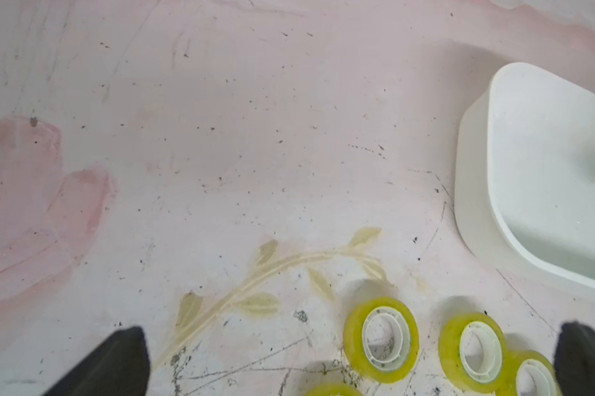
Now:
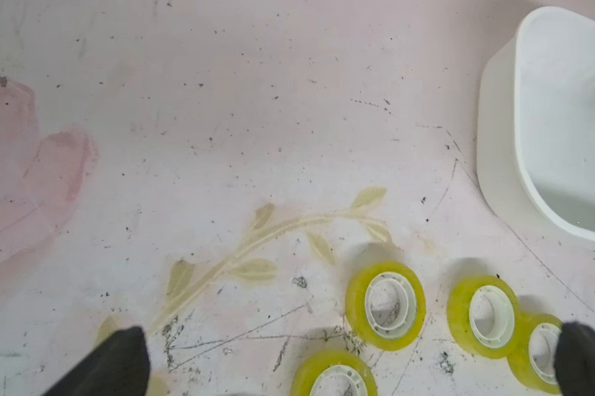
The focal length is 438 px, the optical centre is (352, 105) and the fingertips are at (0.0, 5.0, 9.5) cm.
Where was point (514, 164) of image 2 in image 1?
[489, 207]
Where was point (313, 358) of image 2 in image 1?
[313, 391]
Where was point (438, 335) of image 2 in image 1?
[430, 370]
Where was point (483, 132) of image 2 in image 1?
[459, 176]
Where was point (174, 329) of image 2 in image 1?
[182, 359]
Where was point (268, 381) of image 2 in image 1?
out of view
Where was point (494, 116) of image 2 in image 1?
[475, 161]
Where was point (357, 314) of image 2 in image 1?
[354, 347]
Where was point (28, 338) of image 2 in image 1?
[44, 365]
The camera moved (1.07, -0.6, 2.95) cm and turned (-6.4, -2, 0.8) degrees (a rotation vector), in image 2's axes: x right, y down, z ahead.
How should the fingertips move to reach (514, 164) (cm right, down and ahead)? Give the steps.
Same point in image 1: (489, 207)
Lens distortion: small, but non-square pixels can throw off triangulation
Estimated depth ≈ 28.2 cm
Right of the camera ≈ 10.5 cm
Down from the camera ≈ 3.6 cm
From the fingertips = (right, down, depth) - fingertips = (10.5, 3.6, 28.2) - (0.0, 5.0, 9.5) = (10.5, -1.4, 18.7) cm
Between the fingers? no
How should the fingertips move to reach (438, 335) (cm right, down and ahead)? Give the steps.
Same point in image 1: (430, 370)
Lens distortion: small, but non-square pixels can throw off triangulation
Estimated depth ≈ 29.3 cm
Right of the camera ≈ 5.8 cm
Down from the camera ≈ 14.4 cm
From the fingertips = (right, down, depth) - fingertips = (5.8, 14.4, 29.3) - (0.0, 5.0, 9.5) = (5.8, 9.4, 19.8) cm
Between the fingers? no
